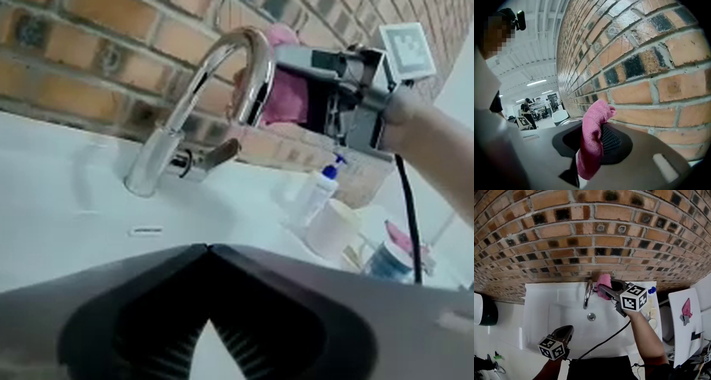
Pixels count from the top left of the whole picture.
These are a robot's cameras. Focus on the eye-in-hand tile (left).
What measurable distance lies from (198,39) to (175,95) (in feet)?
0.30

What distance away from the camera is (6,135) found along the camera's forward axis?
0.24 metres

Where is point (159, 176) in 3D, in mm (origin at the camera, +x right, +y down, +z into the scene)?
(-105, -15, 347)

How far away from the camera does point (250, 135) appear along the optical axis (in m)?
0.51

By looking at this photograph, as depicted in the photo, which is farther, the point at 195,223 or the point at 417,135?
the point at 195,223

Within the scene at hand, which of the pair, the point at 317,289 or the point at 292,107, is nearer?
the point at 317,289

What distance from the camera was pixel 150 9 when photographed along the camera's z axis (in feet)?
0.83

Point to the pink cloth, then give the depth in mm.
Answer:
[284,99], 276 mm

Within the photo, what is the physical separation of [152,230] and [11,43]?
0.956 feet

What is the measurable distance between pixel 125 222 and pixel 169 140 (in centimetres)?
11.9

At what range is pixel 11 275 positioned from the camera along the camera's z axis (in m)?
0.20

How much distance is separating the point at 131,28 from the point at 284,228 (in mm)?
444

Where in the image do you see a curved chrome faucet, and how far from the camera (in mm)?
[152, 162], 328 mm

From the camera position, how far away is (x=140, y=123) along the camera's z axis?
14.16 inches

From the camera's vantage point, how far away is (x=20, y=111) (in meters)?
0.25

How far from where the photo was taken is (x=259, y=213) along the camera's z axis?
1.693ft

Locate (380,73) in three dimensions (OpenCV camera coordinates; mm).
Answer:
(156, -113, 244)

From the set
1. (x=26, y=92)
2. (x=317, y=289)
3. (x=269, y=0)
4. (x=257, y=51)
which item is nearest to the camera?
(x=317, y=289)

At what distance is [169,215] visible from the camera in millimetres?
374
